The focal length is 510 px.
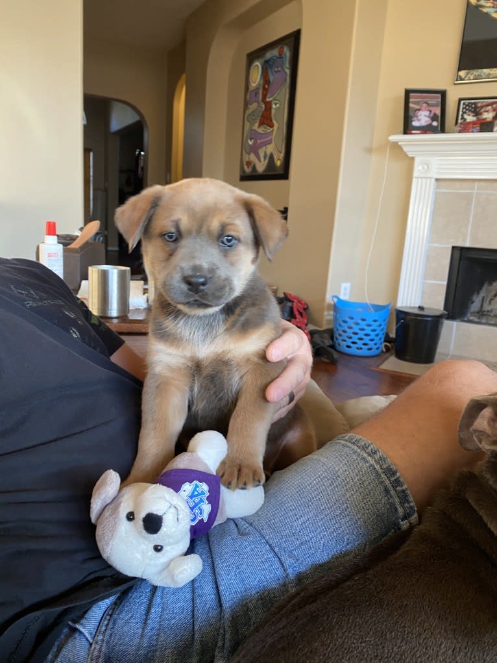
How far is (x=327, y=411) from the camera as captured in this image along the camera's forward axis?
5.67 feet

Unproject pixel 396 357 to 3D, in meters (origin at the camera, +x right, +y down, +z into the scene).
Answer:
(1.12, 0.20, 3.87)

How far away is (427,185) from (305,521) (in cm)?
354

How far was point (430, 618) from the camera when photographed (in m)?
0.60

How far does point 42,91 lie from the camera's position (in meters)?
3.65

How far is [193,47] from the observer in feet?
19.9

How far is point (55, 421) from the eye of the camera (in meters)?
0.82

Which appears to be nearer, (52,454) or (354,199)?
(52,454)

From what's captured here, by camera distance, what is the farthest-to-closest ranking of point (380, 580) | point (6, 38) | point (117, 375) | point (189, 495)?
point (6, 38) → point (117, 375) → point (189, 495) → point (380, 580)

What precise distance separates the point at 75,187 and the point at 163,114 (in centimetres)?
438

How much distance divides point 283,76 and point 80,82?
1.90 metres

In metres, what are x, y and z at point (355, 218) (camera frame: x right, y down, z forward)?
(0.88, -0.93, 4.19)

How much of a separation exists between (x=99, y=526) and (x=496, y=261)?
382 centimetres

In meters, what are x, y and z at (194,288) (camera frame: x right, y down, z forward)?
(-0.11, -0.09, 1.06)

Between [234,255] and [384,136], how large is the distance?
11.2 ft

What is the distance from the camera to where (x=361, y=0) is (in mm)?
3705

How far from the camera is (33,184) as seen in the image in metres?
3.74

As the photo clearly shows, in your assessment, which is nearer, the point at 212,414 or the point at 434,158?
the point at 212,414

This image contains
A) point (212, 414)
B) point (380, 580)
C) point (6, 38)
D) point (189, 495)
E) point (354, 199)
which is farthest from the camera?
point (354, 199)

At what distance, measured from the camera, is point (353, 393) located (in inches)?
120

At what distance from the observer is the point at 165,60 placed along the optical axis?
7527 millimetres

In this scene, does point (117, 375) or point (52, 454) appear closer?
point (52, 454)

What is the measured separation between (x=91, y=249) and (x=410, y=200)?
8.58 feet
